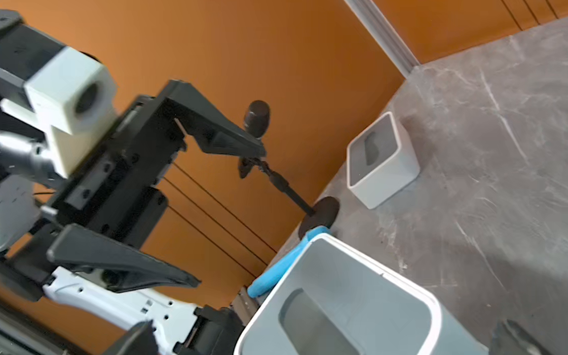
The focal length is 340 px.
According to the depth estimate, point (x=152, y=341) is 10 centimetres from the camera.
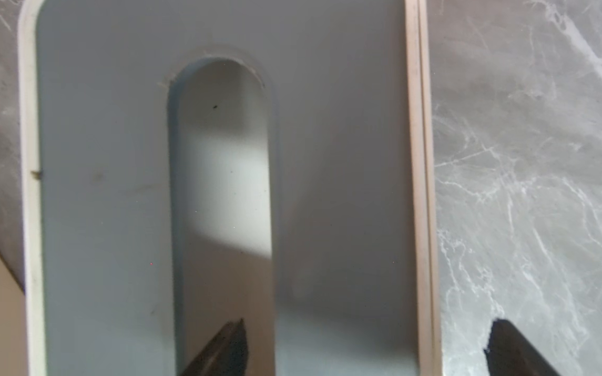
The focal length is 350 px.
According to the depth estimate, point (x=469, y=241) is 15 centimetres from the camera.
